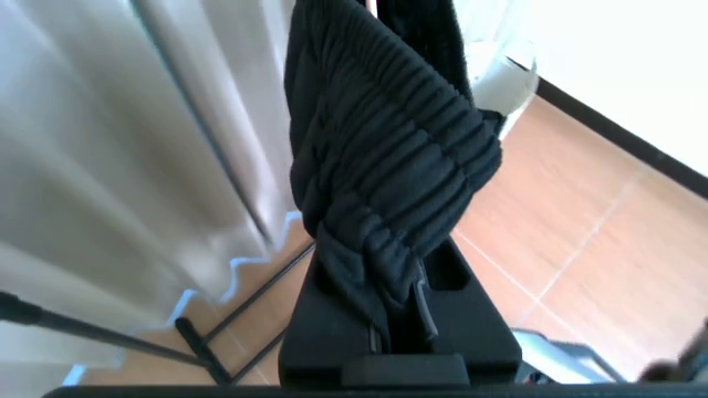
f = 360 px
> Looking at this photo, what's the depth of the surface at (172, 292) (m)? Roughly is fine. Answer in JSON.
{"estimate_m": 1.2}
> Looking at this photo, what's the depth of the surface at (503, 71) (m)? Roughly is fine. Answer in JSON.
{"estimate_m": 1.5}
> Looking at this photo, what's the depth of the surface at (61, 133) (m)? Roughly is fine. Answer in JSON.
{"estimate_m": 0.6}
> Looking at this photo, what's the depth of the surface at (232, 135) (m)? Roughly is fine. Answer in JSON.
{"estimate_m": 0.9}
